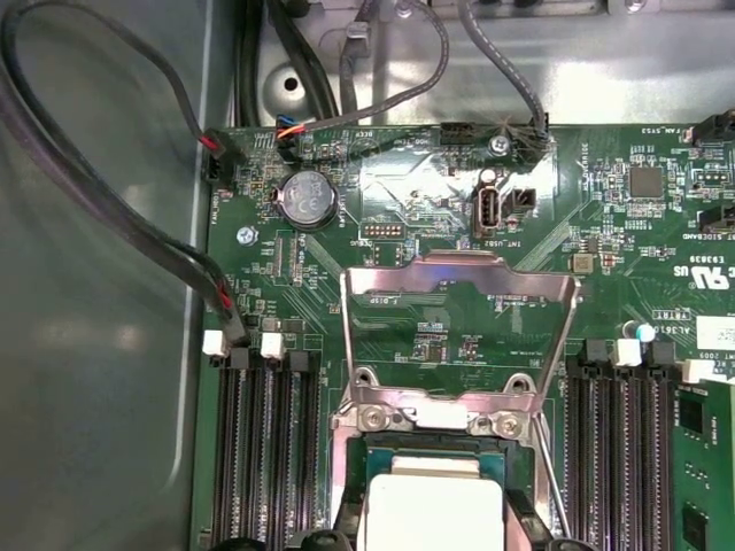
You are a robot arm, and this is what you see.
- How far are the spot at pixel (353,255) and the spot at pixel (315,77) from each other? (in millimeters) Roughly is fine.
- approximately 70 mm
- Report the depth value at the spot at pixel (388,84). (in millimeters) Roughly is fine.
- approximately 177 mm
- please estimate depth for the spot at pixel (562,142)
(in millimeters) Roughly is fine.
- approximately 164 mm
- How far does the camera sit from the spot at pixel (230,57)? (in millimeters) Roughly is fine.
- approximately 177 mm
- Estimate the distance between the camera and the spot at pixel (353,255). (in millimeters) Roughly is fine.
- approximately 165 mm
